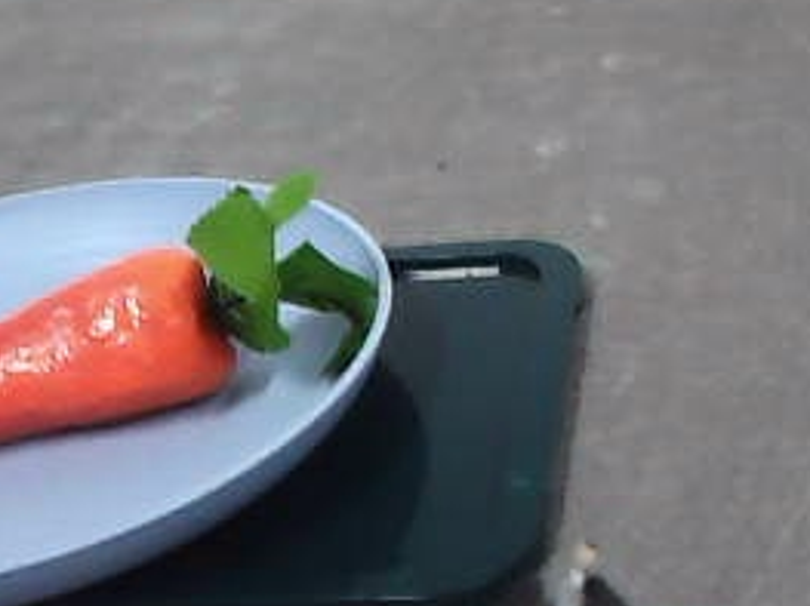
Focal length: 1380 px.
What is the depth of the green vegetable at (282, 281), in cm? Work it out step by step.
Real span ≈ 3.0 cm
Endpoints: (220, 315), (325, 258)
Span in the image = √((325 − 220)² + (315 − 258)²) = 119 px
Distance = focal length × real span / span in the image = 1380 × 3.0 / 119 = 34.8 cm
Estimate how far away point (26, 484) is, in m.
0.35
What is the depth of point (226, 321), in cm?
35.5
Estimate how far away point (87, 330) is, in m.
0.35
